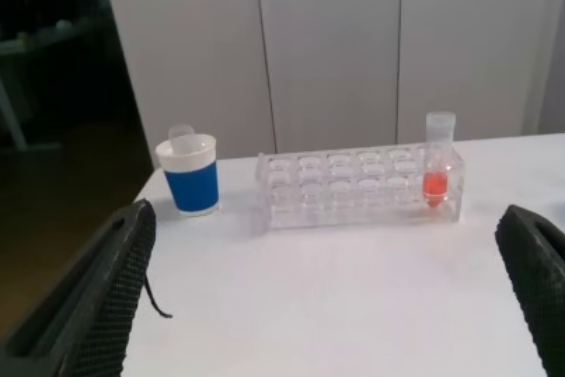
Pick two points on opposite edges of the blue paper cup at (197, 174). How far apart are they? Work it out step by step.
True size ≈ 6.2 cm
Edge pixels: (167, 176), (216, 174)
Apparent size = √((216 - 167)² + (176 - 174)²) = 49 px
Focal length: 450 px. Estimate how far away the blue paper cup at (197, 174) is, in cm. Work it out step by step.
Depth = focal length · true size / apparent size = 450 · 6.2 / 49 = 56.9 cm
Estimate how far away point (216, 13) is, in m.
1.242
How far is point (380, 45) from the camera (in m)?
1.332
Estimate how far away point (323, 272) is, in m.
0.478
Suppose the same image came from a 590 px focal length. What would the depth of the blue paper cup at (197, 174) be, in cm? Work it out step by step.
Depth = focal length · true size / apparent size = 590 · 6.2 / 49 = 74.7 cm
